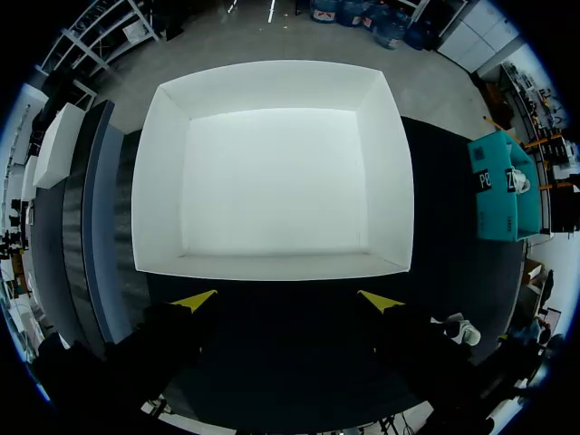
1. What's the distance from my viewpoint to point (325, 179)?
[a] 7.9 centimeters
[b] 34.7 centimeters
[c] 16.5 centimeters
b
2. Which lies at a shorter distance from the camera: point (329, 283) or point (136, 200)?
[a] point (329, 283)
[b] point (136, 200)
b
3. Compute the depth of point (158, 83) in camera coordinates.
[a] 34.4 centimeters
[b] 48.9 centimeters
a
4. Find the distance between point (142, 232) and the camera.
[a] 22.3 centimeters
[b] 11.7 centimeters
[c] 6.1 centimeters
[d] 3.2 centimeters
a
